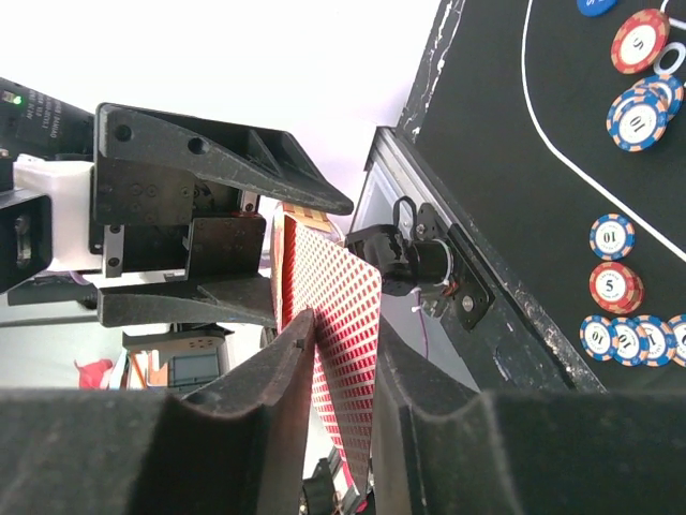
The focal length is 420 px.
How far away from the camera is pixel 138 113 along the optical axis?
193mm

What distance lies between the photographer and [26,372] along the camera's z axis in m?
2.463

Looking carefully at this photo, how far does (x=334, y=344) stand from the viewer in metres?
0.130

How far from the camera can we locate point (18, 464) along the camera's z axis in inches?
1.20

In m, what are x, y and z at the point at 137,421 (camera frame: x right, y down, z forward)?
(-0.016, 0.012, 0.033)

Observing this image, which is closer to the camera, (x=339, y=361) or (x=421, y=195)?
(x=339, y=361)

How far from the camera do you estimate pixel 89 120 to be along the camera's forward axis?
0.857 ft

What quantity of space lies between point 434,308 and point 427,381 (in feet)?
1.843

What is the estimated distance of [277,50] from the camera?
627mm

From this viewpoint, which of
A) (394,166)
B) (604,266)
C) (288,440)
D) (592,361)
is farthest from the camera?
(394,166)

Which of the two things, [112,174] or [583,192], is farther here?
[583,192]

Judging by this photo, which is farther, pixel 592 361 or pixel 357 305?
pixel 592 361

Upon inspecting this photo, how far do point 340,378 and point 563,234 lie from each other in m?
0.361

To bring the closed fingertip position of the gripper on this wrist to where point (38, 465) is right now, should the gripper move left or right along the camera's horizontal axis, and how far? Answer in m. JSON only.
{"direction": "left", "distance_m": 0.021}

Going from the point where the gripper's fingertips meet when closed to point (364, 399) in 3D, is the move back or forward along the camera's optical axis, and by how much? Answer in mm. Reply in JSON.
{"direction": "back", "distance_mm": 37}

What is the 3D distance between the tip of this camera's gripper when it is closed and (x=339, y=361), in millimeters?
24

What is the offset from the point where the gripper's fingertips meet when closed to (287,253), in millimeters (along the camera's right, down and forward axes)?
(-24, -23, 41)

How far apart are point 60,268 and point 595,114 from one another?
1.404 ft

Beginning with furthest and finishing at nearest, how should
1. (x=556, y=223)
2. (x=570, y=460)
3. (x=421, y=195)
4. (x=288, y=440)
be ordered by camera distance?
(x=421, y=195)
(x=556, y=223)
(x=288, y=440)
(x=570, y=460)

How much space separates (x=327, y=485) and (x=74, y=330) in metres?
2.417

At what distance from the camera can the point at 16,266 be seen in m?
0.196

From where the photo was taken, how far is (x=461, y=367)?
57.3 centimetres

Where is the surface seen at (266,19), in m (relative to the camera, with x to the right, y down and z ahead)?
(-0.110, -0.344, 0.593)

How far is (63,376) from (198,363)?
0.818 meters

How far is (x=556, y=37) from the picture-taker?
408 millimetres

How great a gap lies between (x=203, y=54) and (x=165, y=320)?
1.652 ft

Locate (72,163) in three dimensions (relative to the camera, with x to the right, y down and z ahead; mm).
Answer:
(-141, -51, 216)
